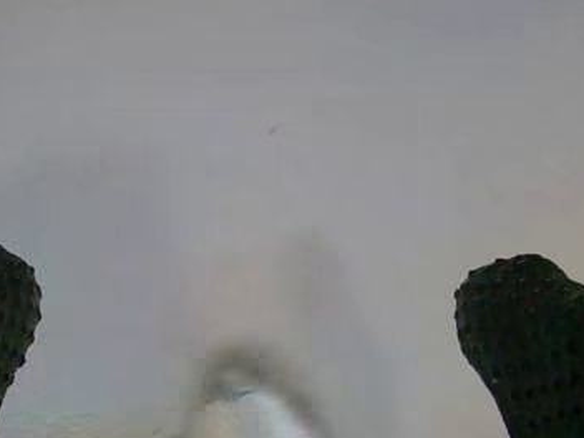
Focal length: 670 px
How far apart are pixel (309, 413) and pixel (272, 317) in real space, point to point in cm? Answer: 3.0cm
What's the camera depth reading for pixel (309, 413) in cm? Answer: 14.5cm
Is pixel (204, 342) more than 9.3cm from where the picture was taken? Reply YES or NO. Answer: YES
